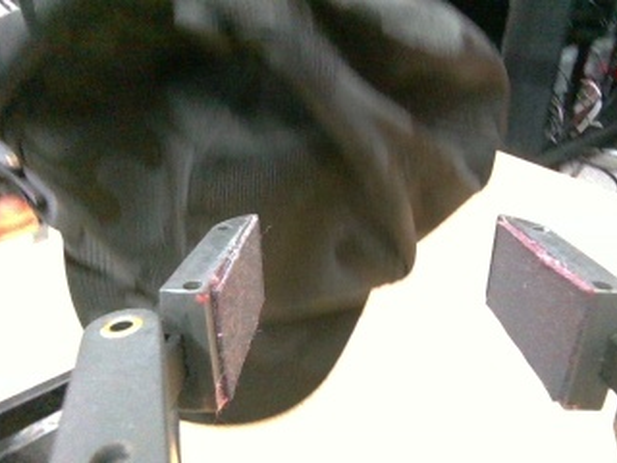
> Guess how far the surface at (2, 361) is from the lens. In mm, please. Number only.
363
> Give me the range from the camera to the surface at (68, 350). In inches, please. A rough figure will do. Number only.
14
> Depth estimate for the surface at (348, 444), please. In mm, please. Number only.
257
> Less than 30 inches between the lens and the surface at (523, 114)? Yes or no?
No.
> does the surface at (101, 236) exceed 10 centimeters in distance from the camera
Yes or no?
Yes.
